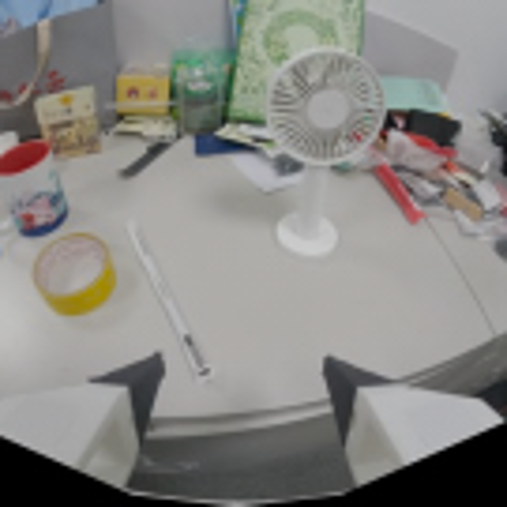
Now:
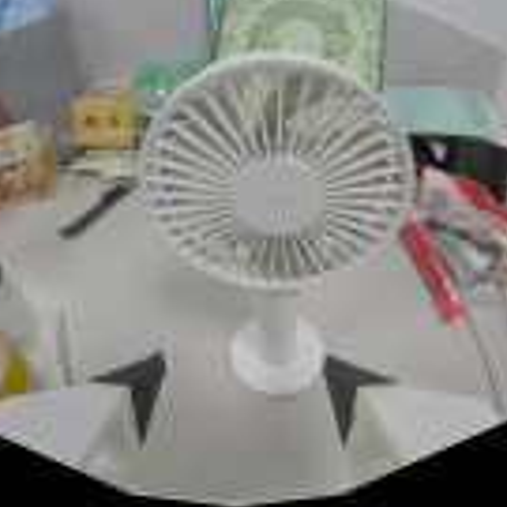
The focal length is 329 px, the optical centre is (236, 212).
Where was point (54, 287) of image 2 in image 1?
[125, 209]
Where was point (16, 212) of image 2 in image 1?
[66, 164]
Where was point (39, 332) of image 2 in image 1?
[121, 239]
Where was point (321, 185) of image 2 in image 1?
[346, 105]
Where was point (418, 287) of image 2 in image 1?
[390, 204]
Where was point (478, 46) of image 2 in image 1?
[434, 46]
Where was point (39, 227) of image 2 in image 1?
[94, 172]
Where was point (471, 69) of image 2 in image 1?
[427, 64]
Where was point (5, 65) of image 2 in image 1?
[64, 39]
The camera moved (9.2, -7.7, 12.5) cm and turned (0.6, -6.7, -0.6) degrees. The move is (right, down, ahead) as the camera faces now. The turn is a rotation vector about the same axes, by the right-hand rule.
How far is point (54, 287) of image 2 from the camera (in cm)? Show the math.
Match in image 1: (125, 209)
Lens distortion: too large to triangulate
Estimated depth ≈ 29.1 cm
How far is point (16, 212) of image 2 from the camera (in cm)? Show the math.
Match in image 1: (66, 164)
Lens distortion: too large to triangulate
Estimated depth ≈ 39.3 cm
